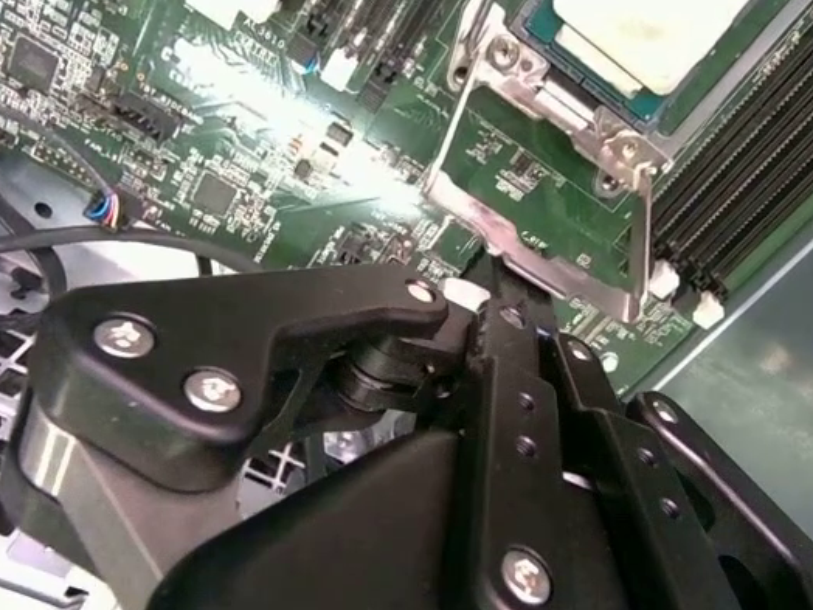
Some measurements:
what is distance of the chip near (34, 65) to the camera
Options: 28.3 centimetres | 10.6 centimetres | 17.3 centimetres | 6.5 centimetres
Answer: 17.3 centimetres
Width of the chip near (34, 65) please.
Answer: 1.2 centimetres
